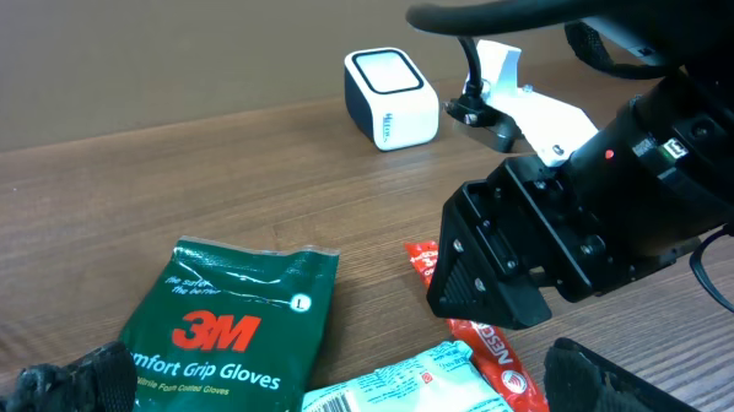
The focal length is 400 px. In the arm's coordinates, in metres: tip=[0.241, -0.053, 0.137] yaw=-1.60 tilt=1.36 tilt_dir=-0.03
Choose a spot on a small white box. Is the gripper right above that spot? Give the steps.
Small white box: at (392, 98)
Spot straight below the gripper: below the image
Gap right in the image ≈ 0.056 m
Gap up in the image ≈ 0.396 m
Image right, in the arm's axes = (cos(yaw), sin(yaw)) = (cos(-1.60), sin(-1.60)) = (-0.029, -1.000)
Image up, in the arm's axes = (-sin(yaw), cos(yaw)) = (1.000, -0.029)
Move = gap right · image right + gap up · image up = 0.056 · (-0.029, -1.000) + 0.396 · (1.000, -0.029) = (0.394, -0.067) m
Target = tip + move = (0.241, -0.053) + (0.394, -0.067) = (0.635, -0.120) m
Length of the move = √(0.394² + (-0.067)²) = 0.400 m
Lined up (within 0.02 m)? 0.400 ≥ 0.02, so no
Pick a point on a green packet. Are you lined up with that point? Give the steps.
Green packet: at (222, 331)
Spot straight below the gripper: below the image
Gap right in the image ≈ -0.080 m
Gap up in the image ≈ 0.106 m
Image right, in the arm's axes = (cos(yaw), sin(yaw)) = (cos(-1.60), sin(-1.60)) = (-0.029, -1.000)
Image up, in the arm's axes = (-sin(yaw), cos(yaw)) = (1.000, -0.029)
Move = gap right · image right + gap up · image up = -0.080 · (-0.029, -1.000) + 0.106 · (1.000, -0.029) = (0.108, 0.077) m
Target = tip + move = (0.241, -0.053) + (0.108, 0.077) = (0.349, 0.024) m
Length of the move = √(0.108² + 0.077²) = 0.133 m
Lined up (within 0.02 m)? 0.133 ≥ 0.02, so no
